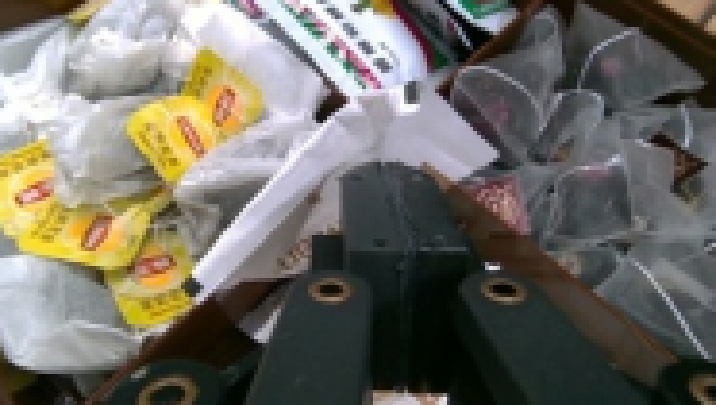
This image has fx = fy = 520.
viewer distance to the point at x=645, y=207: 0.175 m
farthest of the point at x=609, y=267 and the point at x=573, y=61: the point at x=573, y=61
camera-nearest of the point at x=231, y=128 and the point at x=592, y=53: the point at x=231, y=128
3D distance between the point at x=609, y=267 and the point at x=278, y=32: 0.142 m
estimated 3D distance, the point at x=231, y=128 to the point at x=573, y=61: 0.144 m
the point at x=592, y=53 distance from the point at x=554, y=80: 0.022 m
